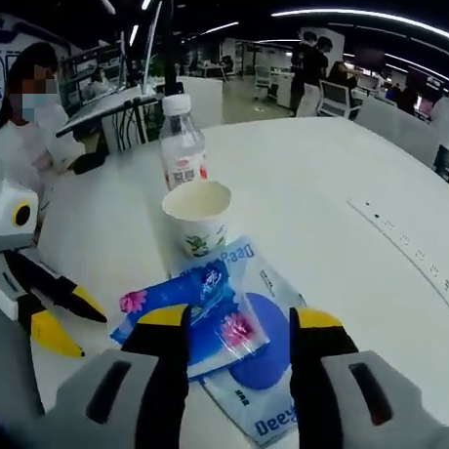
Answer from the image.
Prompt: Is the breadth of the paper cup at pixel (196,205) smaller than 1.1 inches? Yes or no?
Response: No.

